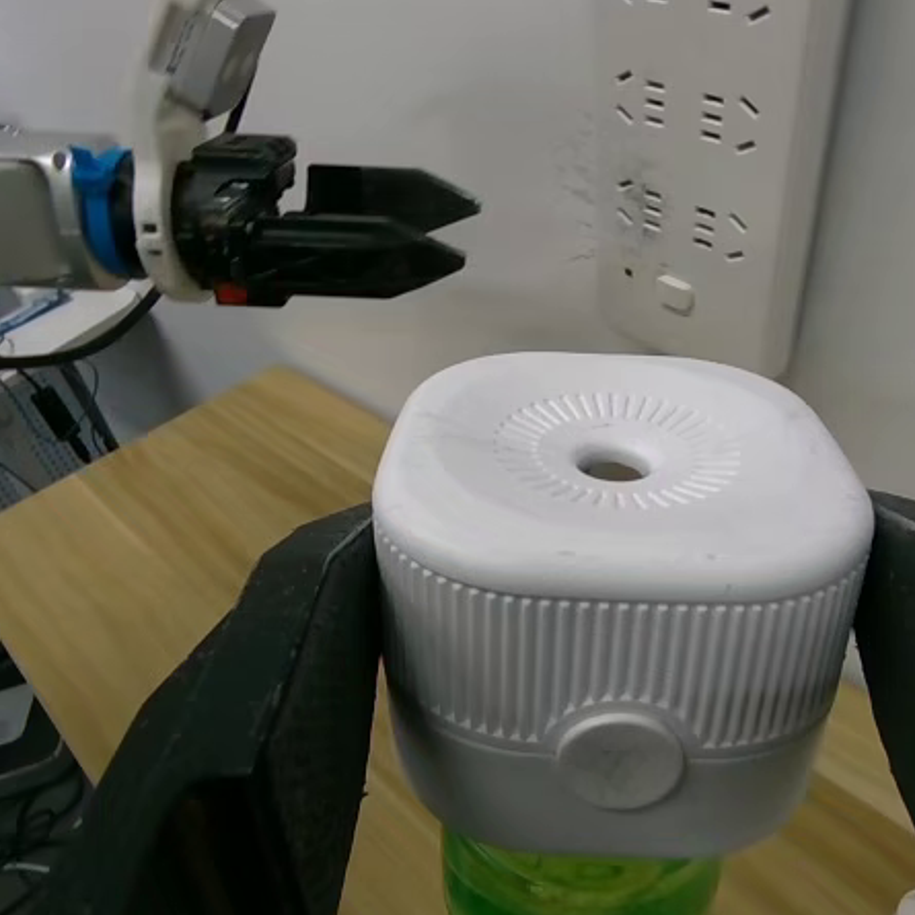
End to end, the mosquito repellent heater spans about 6.8 cm.
